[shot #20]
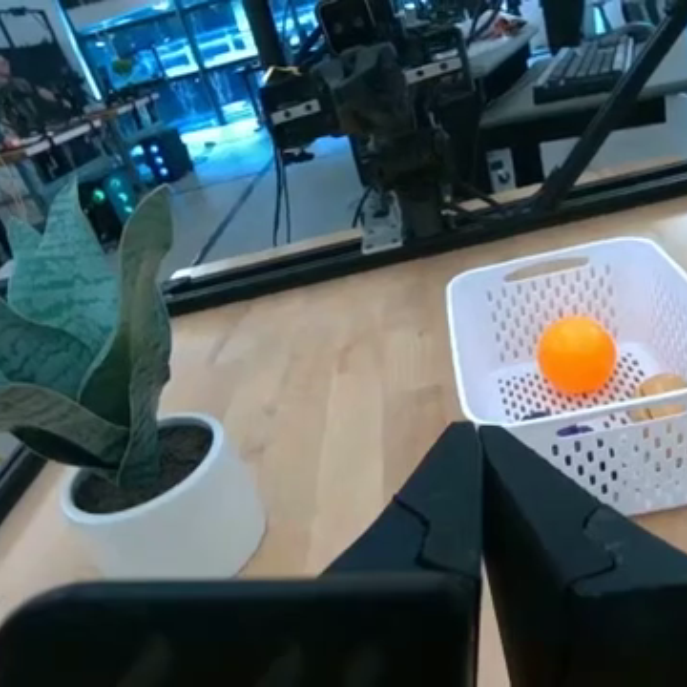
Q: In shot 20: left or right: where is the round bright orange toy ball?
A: right
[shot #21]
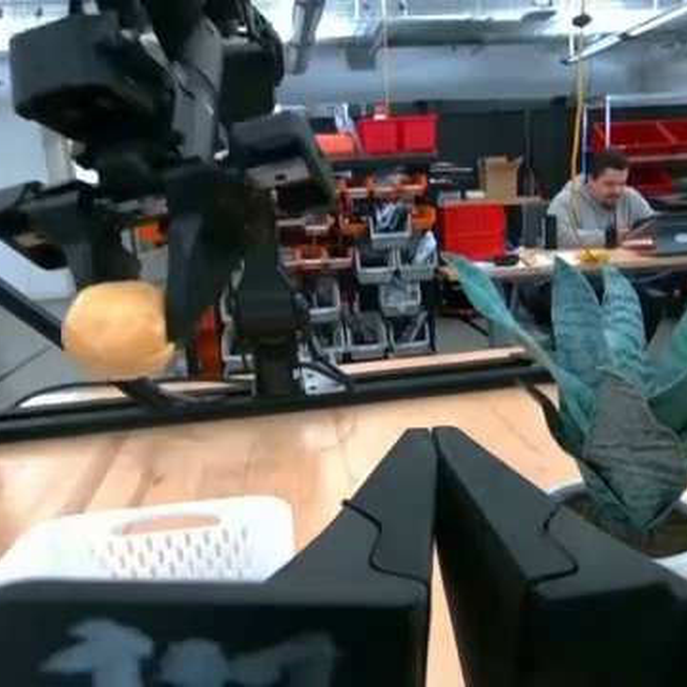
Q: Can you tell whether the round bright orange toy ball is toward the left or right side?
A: left
